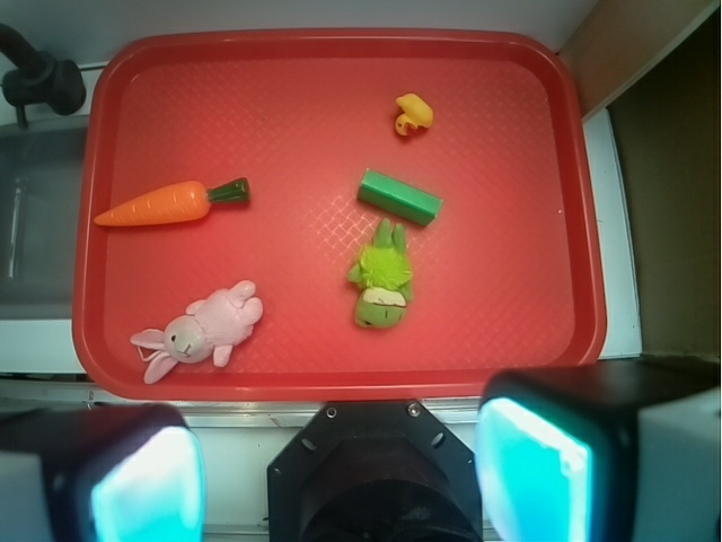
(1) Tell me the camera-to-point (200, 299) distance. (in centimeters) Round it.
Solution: 29
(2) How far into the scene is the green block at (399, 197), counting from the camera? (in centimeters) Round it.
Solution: 28
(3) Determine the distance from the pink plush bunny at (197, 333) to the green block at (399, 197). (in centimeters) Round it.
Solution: 17
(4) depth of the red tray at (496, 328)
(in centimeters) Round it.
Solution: 29
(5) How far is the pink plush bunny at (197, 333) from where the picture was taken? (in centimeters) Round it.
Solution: 26
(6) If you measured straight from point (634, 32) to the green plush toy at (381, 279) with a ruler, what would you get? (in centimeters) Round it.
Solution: 25
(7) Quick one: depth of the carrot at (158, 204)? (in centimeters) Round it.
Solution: 27
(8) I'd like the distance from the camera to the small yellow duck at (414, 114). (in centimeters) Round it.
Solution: 29
